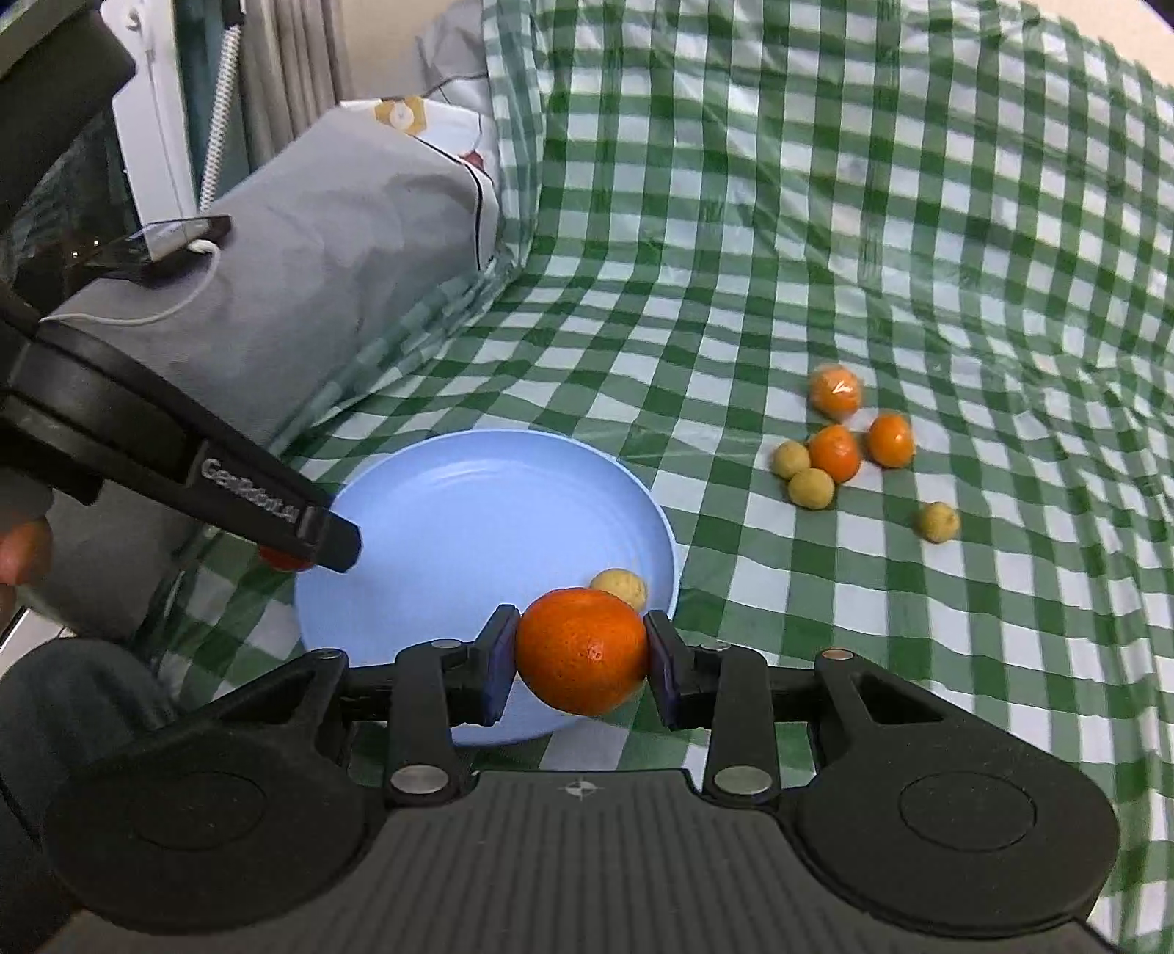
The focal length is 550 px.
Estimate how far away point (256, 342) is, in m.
0.303
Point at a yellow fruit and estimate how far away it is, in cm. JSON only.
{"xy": [813, 488], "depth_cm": 32.1}
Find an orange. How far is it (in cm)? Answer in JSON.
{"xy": [580, 647], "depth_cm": 12.0}
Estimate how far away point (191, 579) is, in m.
0.267
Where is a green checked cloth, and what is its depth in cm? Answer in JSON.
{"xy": [931, 197], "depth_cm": 42.5}
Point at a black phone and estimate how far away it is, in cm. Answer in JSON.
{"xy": [152, 253], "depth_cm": 24.9}
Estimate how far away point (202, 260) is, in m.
0.268
